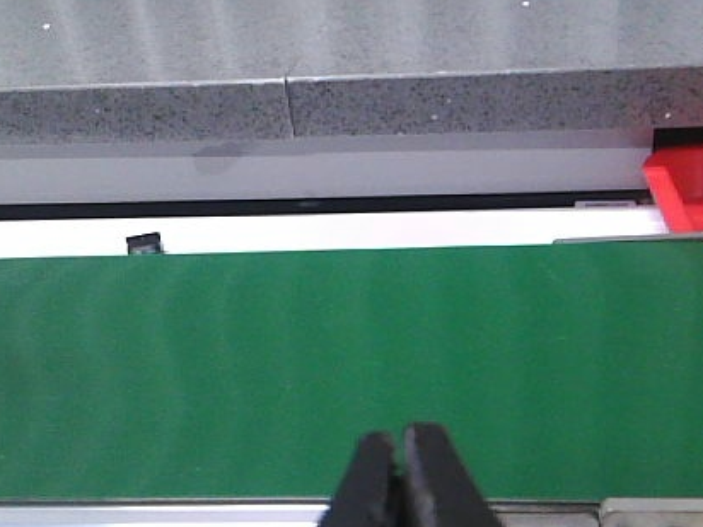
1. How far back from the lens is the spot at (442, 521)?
Close to 9 centimetres.
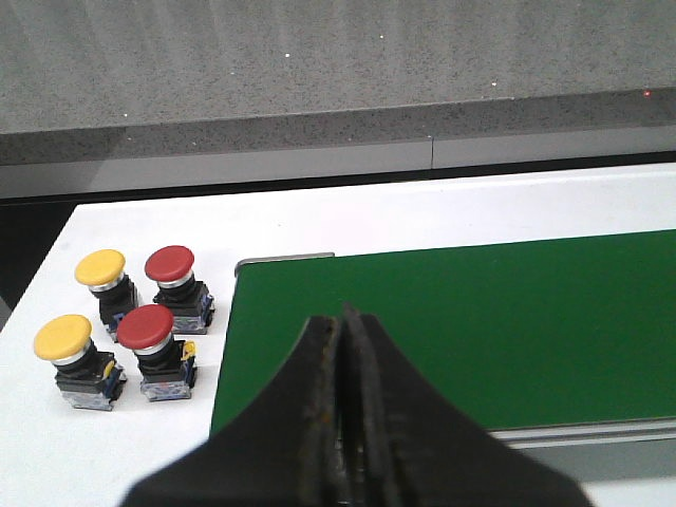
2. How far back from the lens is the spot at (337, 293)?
Close to 38 centimetres.
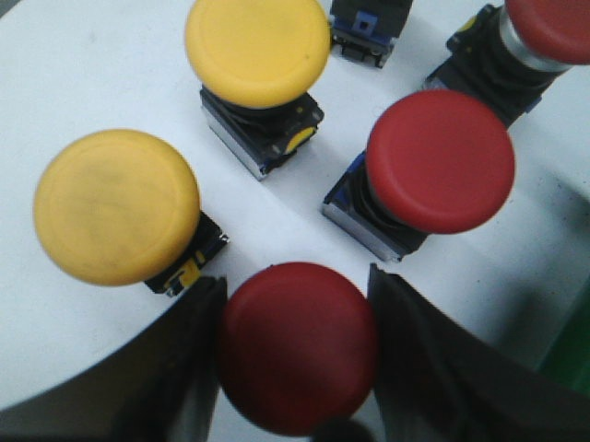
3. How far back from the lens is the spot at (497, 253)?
Close to 19 centimetres.
